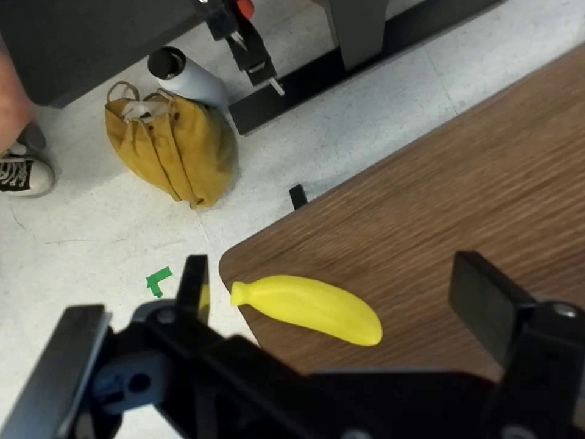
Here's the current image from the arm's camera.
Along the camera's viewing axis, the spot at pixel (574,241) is 11.4 inches out.
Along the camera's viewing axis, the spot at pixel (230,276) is 13.0 inches out.
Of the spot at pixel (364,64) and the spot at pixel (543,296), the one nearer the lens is the spot at pixel (543,296).
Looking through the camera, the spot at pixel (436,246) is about 11.9 inches away.
